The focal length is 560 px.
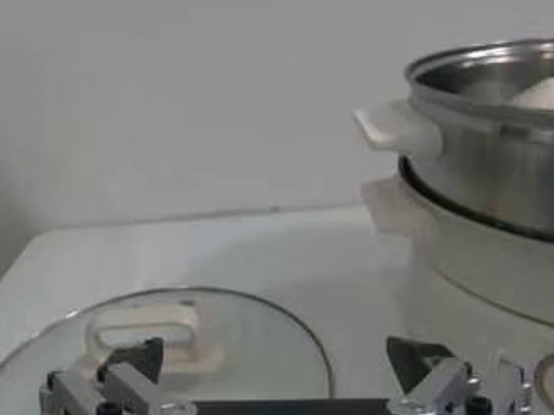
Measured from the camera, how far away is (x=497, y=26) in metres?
0.682

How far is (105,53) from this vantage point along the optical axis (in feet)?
2.158

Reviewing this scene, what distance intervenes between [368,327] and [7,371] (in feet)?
1.044

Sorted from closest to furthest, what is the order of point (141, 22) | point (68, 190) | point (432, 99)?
point (432, 99) → point (141, 22) → point (68, 190)

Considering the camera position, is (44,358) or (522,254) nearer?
(522,254)

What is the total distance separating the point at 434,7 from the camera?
0.669m

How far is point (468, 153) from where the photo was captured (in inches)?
13.66

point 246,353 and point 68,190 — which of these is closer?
point 246,353

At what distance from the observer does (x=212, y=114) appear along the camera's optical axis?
697 millimetres

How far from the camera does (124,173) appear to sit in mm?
717

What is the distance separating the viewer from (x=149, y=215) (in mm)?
742

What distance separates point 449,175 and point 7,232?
603 mm

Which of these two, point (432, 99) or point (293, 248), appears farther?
point (293, 248)

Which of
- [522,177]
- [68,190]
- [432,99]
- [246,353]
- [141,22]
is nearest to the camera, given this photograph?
[522,177]

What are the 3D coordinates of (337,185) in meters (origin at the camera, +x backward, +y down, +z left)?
(-0.747, -0.029, -0.079)

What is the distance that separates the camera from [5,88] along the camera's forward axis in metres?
0.664

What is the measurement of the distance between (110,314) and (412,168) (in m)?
0.255

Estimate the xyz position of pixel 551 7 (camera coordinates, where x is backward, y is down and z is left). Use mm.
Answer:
(-677, -233, -320)

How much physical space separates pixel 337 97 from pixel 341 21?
0.090 m

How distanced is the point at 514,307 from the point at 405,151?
11.9 cm

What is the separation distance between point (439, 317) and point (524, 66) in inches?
9.62

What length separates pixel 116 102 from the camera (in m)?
0.682

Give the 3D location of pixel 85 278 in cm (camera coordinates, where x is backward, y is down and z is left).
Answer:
(-61.2, 8.0, 21.5)
